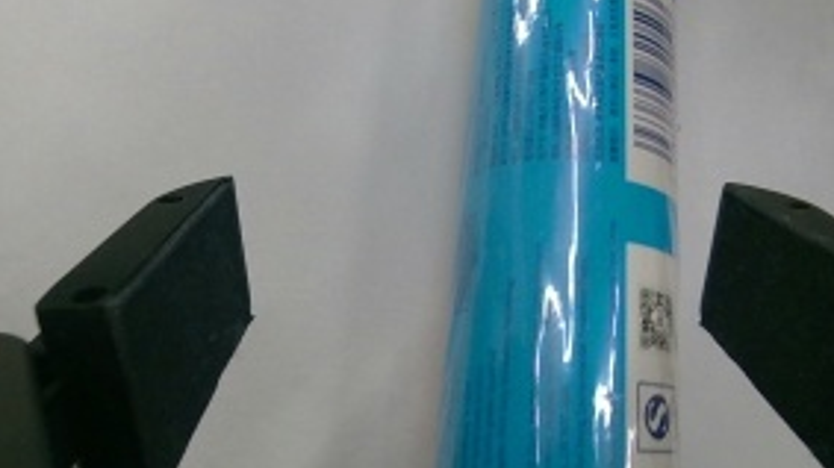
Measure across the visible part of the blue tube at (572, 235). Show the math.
True size ≈ 5.2 cm
Opposite edges: (464, 235), (676, 235)
Size in the image = 676 − 464 = 212 px
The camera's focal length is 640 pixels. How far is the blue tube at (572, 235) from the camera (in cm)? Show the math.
Distance from the camera = focal length × true size ÷ size in the image = 640 × 5.2 ÷ 212 = 15.7 cm
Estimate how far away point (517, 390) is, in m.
0.14
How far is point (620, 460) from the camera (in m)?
0.14
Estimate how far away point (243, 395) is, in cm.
19.2
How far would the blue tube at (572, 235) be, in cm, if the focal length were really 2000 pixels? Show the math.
Distance from the camera = focal length × true size ÷ size in the image = 2000 × 5.2 ÷ 212 = 49.1 cm
